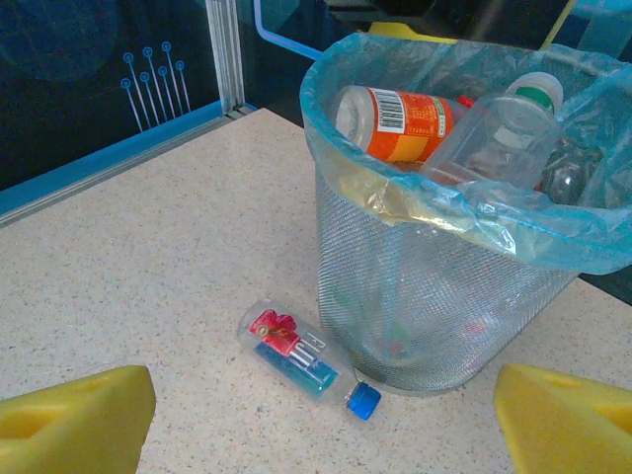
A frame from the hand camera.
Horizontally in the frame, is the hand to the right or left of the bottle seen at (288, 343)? Right
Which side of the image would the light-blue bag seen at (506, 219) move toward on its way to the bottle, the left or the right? Left
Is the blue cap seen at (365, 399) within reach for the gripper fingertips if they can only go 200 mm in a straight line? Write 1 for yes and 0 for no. 0
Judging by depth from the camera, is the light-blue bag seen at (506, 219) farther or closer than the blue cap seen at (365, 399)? Closer
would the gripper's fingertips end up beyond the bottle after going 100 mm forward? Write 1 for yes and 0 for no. 0
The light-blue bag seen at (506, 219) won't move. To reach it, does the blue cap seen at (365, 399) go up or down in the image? Up
